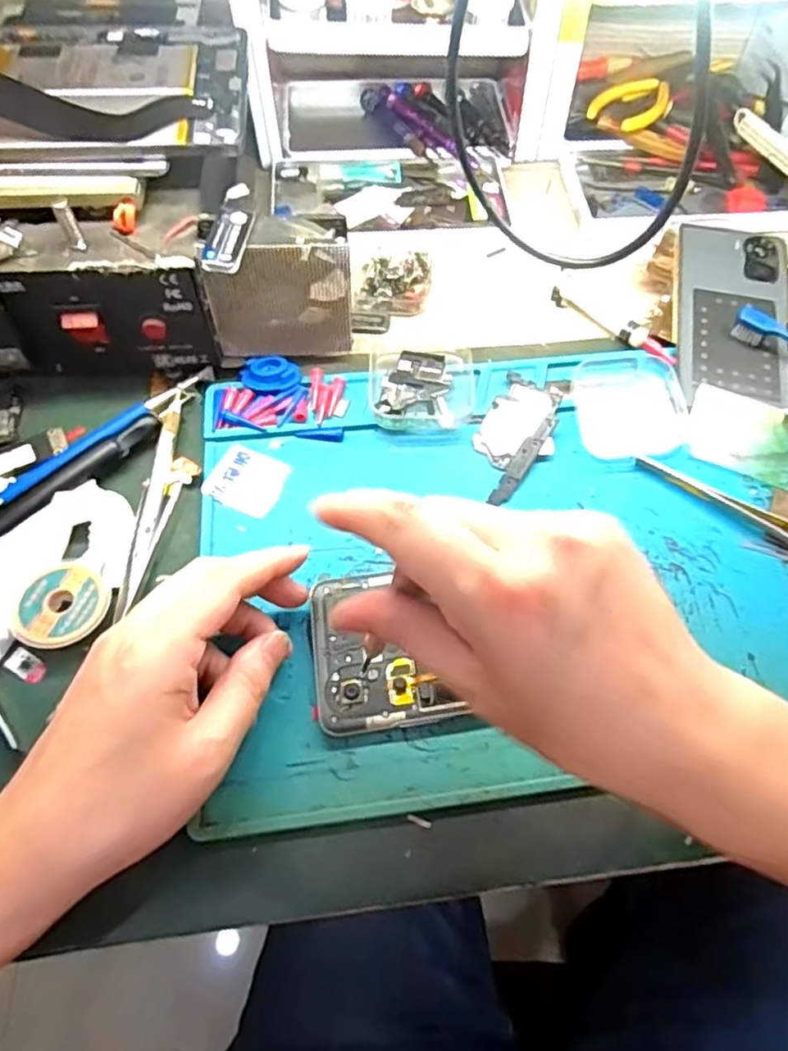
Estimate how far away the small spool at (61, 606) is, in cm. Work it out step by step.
Edges: (17, 606), (111, 606)
True size ≈ 4.6 cm
Apparent size = 111 - 17 = 94 px
Focal length ≈ 660 px
Depth = focal length * true size / apparent size = 660 * 4.6 / 94 = 32.3 cm
